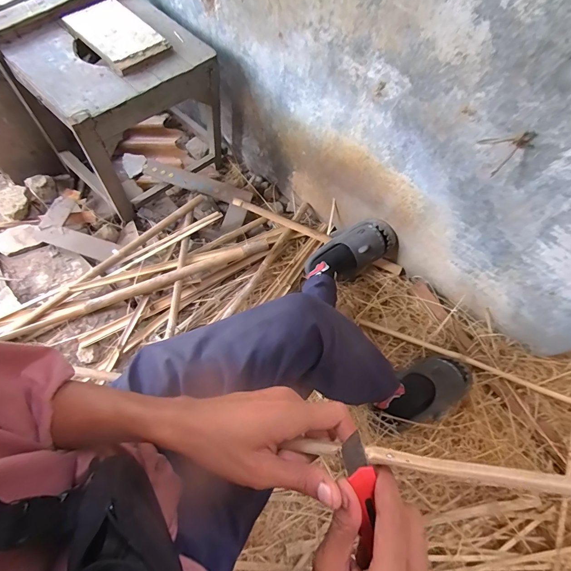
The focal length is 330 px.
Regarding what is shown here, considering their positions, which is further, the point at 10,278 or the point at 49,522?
the point at 10,278

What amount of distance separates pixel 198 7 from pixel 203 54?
0.14m

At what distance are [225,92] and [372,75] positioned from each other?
53.1 cm

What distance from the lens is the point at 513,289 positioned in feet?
2.76

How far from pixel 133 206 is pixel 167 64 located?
0.45 m

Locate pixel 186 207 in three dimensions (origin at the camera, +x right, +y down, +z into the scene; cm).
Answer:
(-32.0, -25.0, 102.9)

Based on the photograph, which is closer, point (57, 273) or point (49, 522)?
point (49, 522)

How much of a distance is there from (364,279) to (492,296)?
341 mm

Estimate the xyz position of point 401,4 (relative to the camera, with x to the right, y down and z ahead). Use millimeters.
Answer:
(200, -486, 558)

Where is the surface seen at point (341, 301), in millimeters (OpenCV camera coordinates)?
(169, 46, 1017)

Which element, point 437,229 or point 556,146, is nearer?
point 556,146

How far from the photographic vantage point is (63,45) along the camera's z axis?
0.78 metres

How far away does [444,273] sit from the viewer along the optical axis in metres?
0.95

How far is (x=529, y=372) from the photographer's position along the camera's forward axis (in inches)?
36.89

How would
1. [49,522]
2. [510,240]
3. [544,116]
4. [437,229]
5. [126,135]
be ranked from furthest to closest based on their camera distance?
[126,135] > [437,229] > [510,240] > [544,116] > [49,522]

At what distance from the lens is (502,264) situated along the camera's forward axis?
80.8 cm

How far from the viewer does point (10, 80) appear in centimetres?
82.0

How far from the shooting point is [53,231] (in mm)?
975

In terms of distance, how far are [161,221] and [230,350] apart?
2.197ft

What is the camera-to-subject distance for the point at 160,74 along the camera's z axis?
78.7cm

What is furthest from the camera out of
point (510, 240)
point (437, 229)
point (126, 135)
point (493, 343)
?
point (126, 135)

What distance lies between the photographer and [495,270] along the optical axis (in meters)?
0.84

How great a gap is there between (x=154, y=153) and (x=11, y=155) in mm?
461
